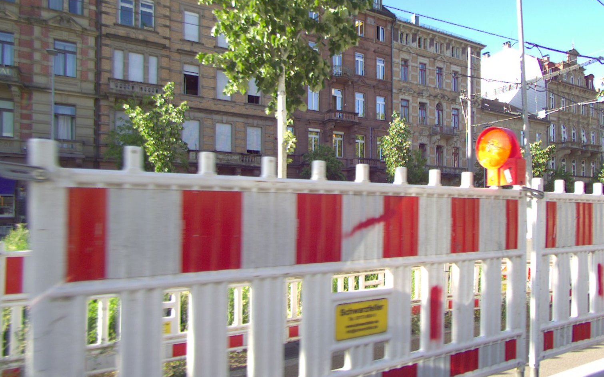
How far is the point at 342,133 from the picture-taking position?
34252 millimetres

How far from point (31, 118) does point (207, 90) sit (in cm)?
2837

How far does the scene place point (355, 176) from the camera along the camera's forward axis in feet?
114

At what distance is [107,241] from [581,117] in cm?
5970

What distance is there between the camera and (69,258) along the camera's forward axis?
9.69 feet

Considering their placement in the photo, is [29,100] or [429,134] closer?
[29,100]

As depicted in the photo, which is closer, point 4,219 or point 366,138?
point 4,219

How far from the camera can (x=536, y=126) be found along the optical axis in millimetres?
46515

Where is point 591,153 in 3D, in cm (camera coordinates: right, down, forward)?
(3877, -451, 5037)

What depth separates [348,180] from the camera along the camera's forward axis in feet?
111

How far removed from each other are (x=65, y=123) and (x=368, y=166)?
22082mm

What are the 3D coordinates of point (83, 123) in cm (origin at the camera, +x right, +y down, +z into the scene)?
(-1357, -386, 2577)

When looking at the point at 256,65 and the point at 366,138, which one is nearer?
the point at 256,65

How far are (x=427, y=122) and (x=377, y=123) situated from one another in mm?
6232

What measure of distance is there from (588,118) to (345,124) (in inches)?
1567

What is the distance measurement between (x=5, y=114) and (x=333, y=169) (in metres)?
20.0

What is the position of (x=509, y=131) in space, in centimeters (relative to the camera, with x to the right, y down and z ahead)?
(2398, -631, 4420)

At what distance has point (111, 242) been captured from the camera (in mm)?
11739

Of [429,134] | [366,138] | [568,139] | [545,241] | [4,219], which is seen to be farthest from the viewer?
[568,139]

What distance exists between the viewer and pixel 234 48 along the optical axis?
1373mm

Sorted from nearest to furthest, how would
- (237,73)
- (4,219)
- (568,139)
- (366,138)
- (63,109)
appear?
(237,73)
(4,219)
(63,109)
(366,138)
(568,139)

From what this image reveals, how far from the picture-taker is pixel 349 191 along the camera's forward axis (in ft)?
113

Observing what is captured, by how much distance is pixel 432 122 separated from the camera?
3877cm
